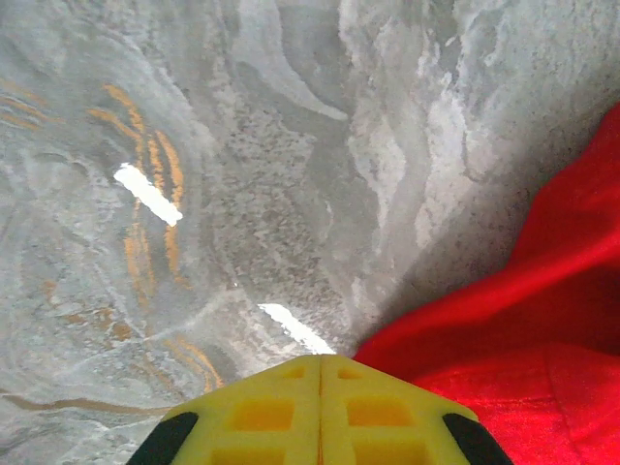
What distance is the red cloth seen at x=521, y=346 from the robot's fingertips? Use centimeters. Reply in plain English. I estimate 5.6 cm.
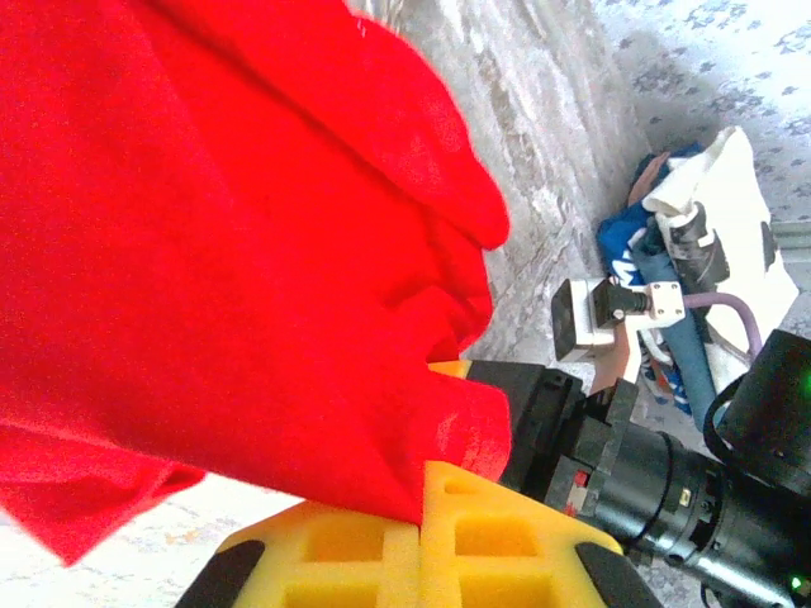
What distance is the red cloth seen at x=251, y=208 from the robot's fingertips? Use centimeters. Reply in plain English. I estimate 16.3 cm.
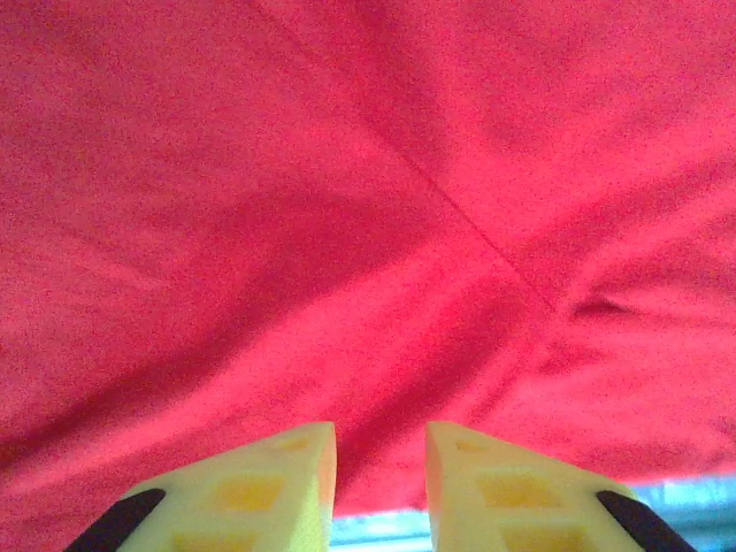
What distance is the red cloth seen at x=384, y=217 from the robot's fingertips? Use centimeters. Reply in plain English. I estimate 7.9 cm.
